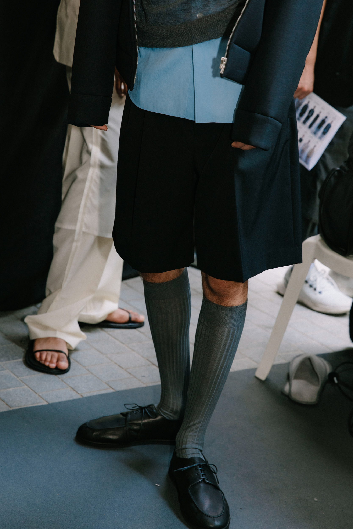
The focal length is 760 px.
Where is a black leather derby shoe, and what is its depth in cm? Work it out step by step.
Pixel: (130, 428)
Edge pixels: (77, 431), (180, 425)
Span in pixels = √((180 - 77)² + (431 - 425)²) = 103 px
Real span ≈ 27.9 cm
Depth = focal length × real span / span in pixels = 760 × 27.9 / 103 = 205.9 cm
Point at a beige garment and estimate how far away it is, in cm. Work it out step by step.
Pixel: (84, 236)
Edge pixels: (69, 346), (114, 92)
Span in pixels = √((114 - 69)² + (346 - 92)²) = 258 px
Real span ≈ 82.9 cm
Depth = focal length × real span / span in pixels = 760 × 82.9 / 258 = 244.2 cm
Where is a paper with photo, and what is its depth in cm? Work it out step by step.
Pixel: (315, 127)
Edge pixels: (309, 170), (318, 95)
Span in pixels = √((318 - 309)² + (170 - 95)²) = 76 px
Real span ≈ 24.0 cm
Depth = focal length × real span / span in pixels = 760 × 24.0 / 76 = 240.0 cm
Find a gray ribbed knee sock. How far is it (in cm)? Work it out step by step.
Pixel: (209, 371)
Edge pixels: (187, 456), (225, 307)
Span in pixels = √((225 - 187)² + (456 - 307)²) = 154 px
Real span ≈ 38.3 cm
Depth = focal length × real span / span in pixels = 760 × 38.3 / 154 = 189.0 cm
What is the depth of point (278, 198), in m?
1.810
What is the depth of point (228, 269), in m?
1.756
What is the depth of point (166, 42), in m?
1.719
